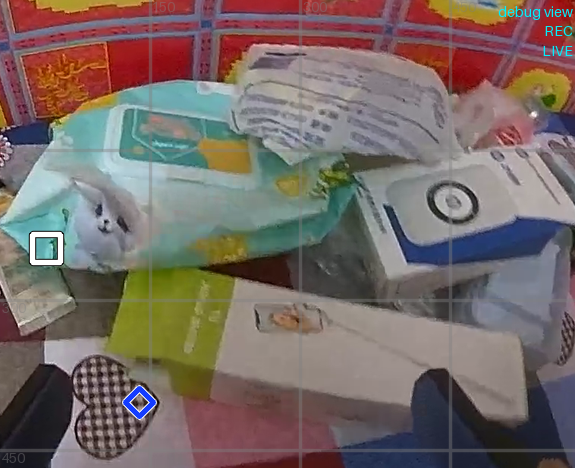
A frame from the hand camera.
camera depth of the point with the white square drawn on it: 9.0 in.
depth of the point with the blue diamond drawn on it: 8.8 in.
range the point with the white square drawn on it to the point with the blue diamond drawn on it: 3.8 in.
